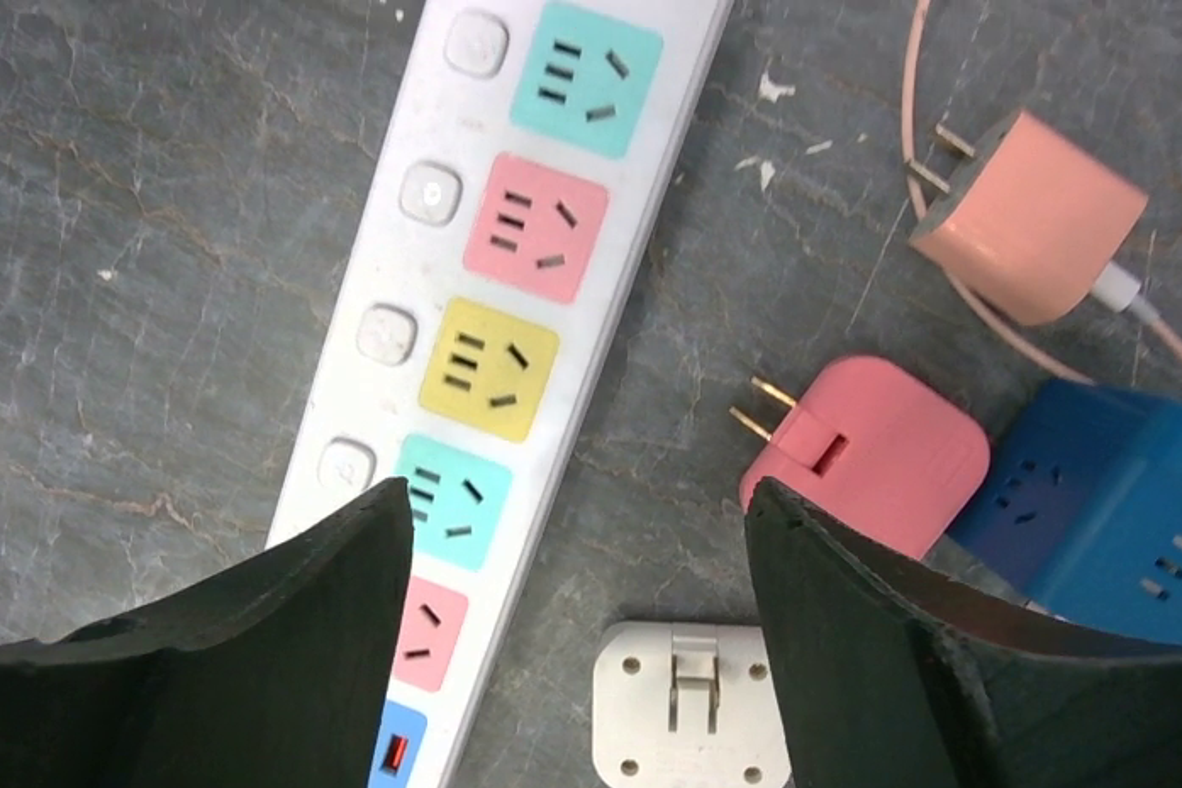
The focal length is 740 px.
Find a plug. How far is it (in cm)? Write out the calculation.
Pixel: (877, 449)
Opposite edges: (731, 410), (980, 482)
Apparent size = √((980 − 731)² + (482 − 410)²) = 259 px
Real size ≈ 7.6 cm
Distance from the camera = focal length × real size / apparent size = 740 × 7.6 / 259 = 21.7 cm
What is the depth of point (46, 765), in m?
0.053
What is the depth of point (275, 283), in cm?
24.4
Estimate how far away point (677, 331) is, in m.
0.234
